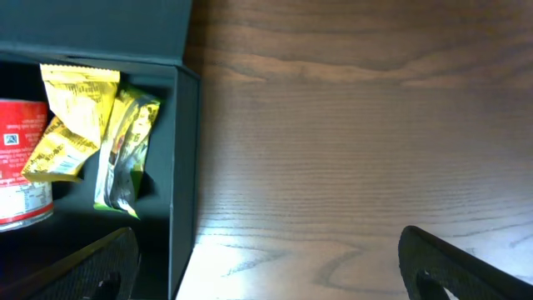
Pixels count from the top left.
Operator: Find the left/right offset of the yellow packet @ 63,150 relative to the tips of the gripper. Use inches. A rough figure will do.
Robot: 7 left
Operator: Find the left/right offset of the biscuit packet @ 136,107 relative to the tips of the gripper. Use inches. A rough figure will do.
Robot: 4 left
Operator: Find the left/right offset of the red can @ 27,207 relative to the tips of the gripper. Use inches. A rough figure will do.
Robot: 7 left
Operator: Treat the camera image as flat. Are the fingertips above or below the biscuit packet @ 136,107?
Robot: below
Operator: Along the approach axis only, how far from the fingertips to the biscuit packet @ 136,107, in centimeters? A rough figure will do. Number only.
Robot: 15
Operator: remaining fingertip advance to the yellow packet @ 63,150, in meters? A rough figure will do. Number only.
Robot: 0.13
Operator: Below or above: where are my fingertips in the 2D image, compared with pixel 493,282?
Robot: above
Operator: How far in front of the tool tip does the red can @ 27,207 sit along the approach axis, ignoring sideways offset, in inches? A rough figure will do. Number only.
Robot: 4
